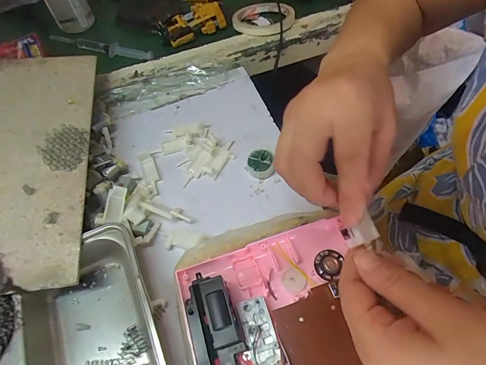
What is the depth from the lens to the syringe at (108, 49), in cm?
51.0
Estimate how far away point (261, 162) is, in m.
0.371
